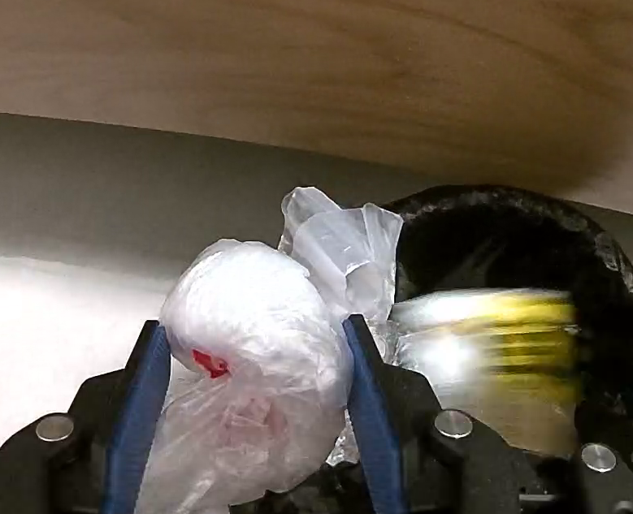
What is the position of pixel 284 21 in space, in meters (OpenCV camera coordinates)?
(-0.009, -0.076, 0.149)

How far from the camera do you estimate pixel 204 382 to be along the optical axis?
0.108 metres

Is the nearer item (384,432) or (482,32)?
(384,432)

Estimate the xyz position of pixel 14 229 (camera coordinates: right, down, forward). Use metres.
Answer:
(-0.314, -0.025, 0.455)

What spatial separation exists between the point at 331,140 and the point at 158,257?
11.46 inches

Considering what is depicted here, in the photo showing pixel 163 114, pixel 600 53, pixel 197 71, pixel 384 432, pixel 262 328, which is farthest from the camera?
pixel 163 114

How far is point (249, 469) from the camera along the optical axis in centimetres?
10.8

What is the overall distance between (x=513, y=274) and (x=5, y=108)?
1.105 ft

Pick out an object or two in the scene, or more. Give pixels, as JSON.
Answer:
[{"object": "crumpled clear plastic bag", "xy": [249, 382]}]

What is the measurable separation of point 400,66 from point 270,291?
0.105m

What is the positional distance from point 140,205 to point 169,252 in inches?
2.28

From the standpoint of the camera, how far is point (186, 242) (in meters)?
0.478

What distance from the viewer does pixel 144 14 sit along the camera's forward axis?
0.147 metres

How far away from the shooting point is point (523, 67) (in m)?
0.158

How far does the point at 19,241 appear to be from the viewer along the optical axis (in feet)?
1.490

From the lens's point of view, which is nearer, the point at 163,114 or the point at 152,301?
the point at 163,114

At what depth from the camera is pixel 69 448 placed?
6.8 centimetres

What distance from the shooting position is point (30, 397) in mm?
433
